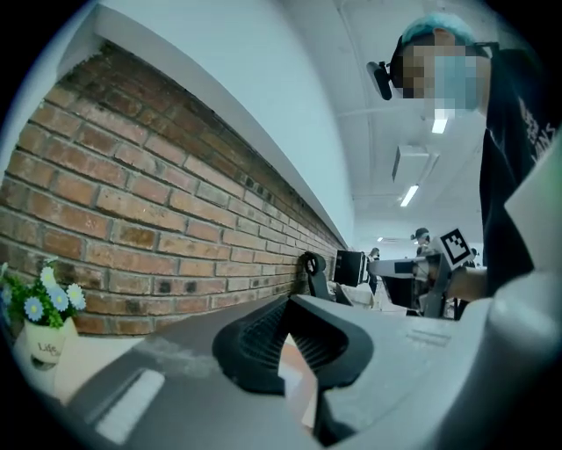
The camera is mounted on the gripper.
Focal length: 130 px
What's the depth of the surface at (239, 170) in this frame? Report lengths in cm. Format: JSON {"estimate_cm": 47.6}
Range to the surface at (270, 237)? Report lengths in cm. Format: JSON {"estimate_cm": 66.1}
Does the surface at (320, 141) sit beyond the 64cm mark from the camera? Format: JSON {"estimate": true}
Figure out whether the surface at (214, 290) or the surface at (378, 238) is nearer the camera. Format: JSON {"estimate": "surface at (214, 290)"}
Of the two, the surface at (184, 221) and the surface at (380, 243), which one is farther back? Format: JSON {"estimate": "surface at (380, 243)"}
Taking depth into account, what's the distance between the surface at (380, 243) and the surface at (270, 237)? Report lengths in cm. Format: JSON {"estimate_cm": 527.2}
